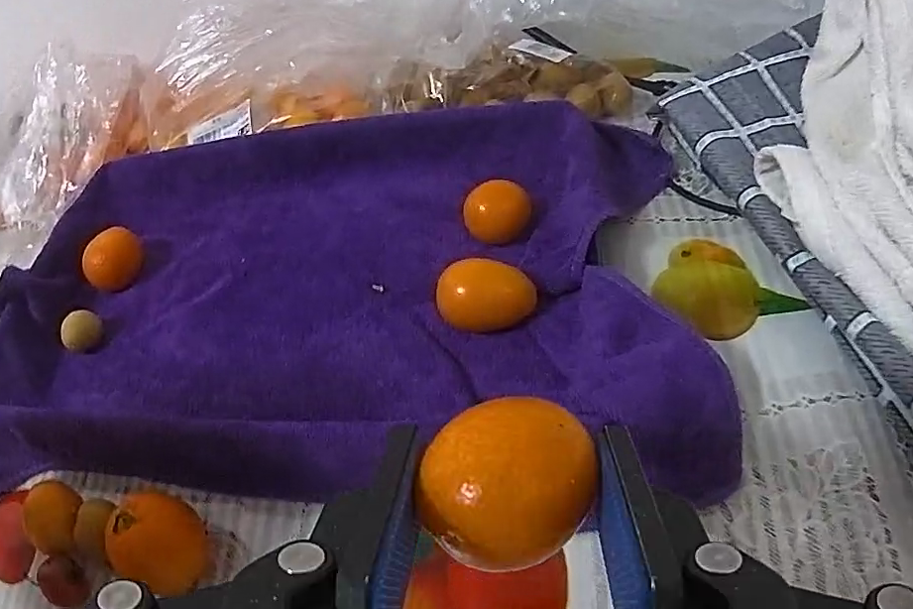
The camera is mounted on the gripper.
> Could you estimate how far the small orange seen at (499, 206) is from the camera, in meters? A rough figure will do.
Around 0.29m.
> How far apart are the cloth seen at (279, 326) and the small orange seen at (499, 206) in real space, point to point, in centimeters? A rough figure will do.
Around 12cm.
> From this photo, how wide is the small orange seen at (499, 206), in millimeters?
Around 33mm.
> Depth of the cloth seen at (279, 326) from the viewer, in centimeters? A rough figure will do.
Around 28cm.
